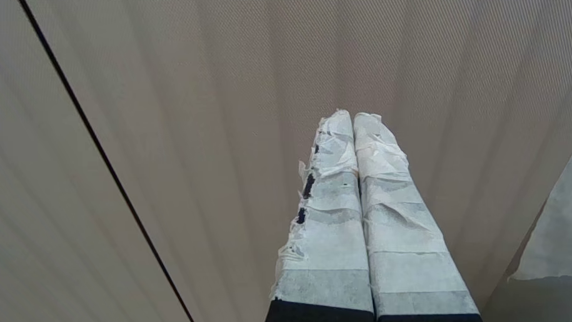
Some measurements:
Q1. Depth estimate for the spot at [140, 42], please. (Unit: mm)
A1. Around 277 millimeters.

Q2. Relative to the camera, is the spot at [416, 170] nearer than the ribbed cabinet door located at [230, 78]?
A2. No

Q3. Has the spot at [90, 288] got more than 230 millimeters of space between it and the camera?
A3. Yes

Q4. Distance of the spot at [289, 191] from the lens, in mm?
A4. The depth is 377 millimeters.

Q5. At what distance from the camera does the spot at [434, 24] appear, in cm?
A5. 25.9 centimeters from the camera.

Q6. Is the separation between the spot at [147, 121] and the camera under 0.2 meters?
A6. No

